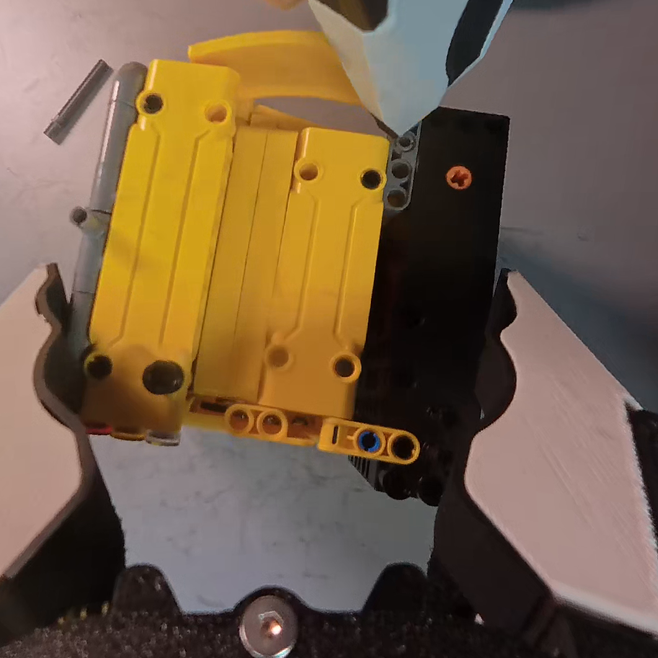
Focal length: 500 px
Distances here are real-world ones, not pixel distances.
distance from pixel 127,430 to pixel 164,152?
2.6 in

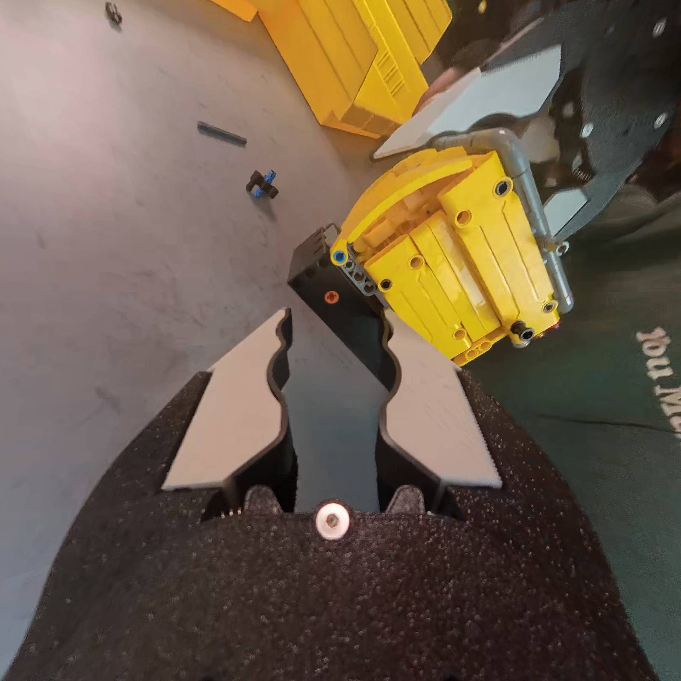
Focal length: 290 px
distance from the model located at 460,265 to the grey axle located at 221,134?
9.1 in

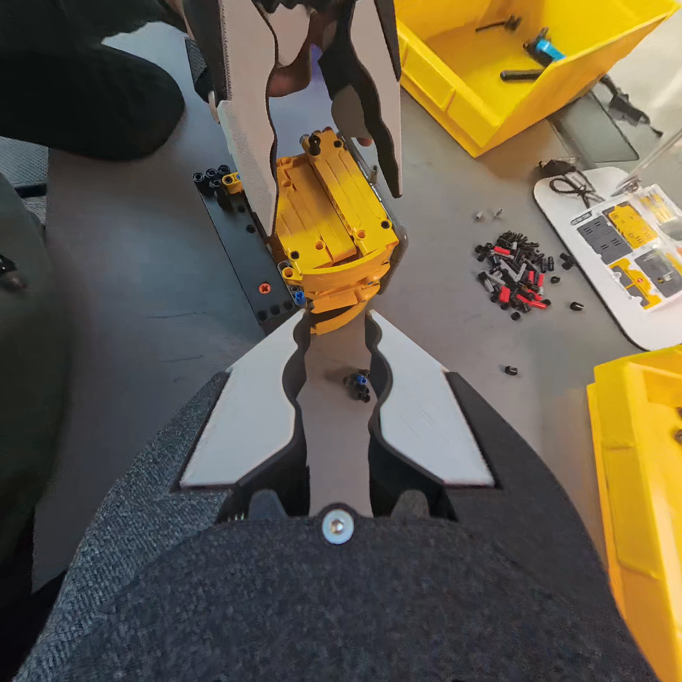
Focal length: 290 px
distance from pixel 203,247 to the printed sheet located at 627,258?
17.2 in

